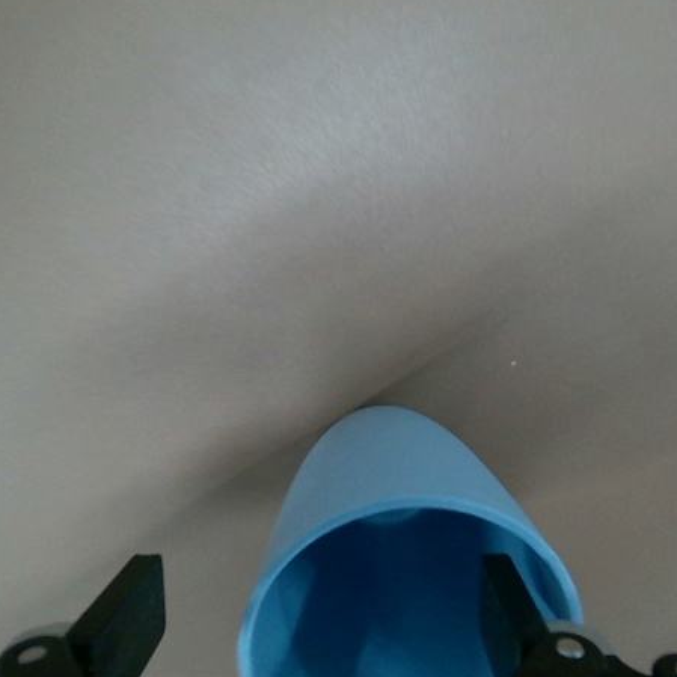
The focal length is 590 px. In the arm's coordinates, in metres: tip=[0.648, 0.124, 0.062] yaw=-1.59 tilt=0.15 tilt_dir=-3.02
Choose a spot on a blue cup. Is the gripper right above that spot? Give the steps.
Blue cup: at (362, 615)
Where the gripper would land: (328, 474)
Offset right in the image ≈ 0.011 m
Offset up in the image ≈ -0.052 m
Image right, in the arm's axes = (cos(yaw), sin(yaw)) = (cos(-1.59), sin(-1.59)) = (-0.019, -1.000)
Image up, in the arm's axes = (-sin(yaw), cos(yaw)) = (1.000, -0.019)
Move = offset right * image right + offset up * image up = 0.011 * (-0.019, -1.000) + (-0.052) * (1.000, -0.019) = (-0.052, -0.010) m
New position = tip + move = (0.648, 0.124) + (-0.052, -0.010) = (0.596, 0.114) m
Distance to move = sqrt((-0.052)^2 + (-0.010)^2) = 0.053 m
Lined up (within 0.02 m)? 0.053 >= 0.02, so no
